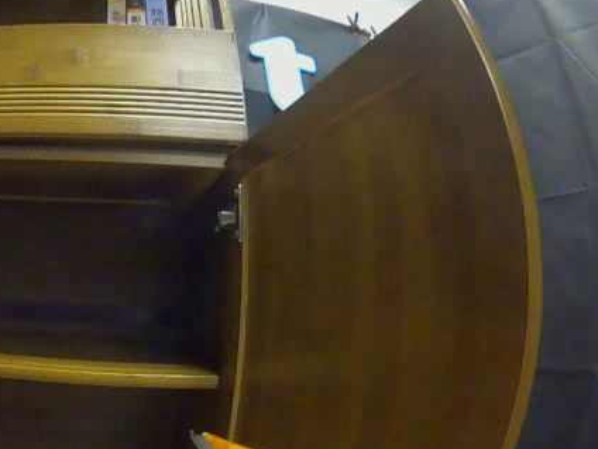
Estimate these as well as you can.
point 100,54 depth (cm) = 38.7
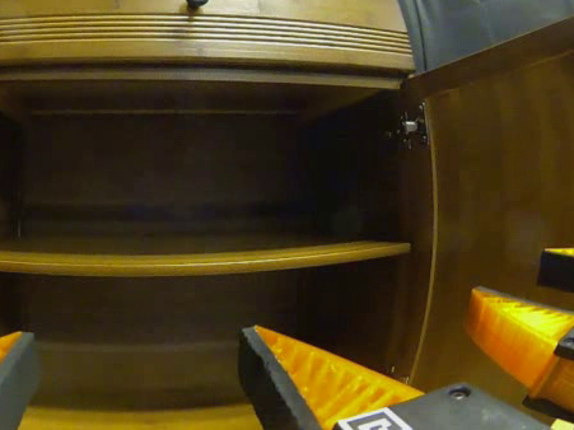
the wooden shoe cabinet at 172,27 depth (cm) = 37.6
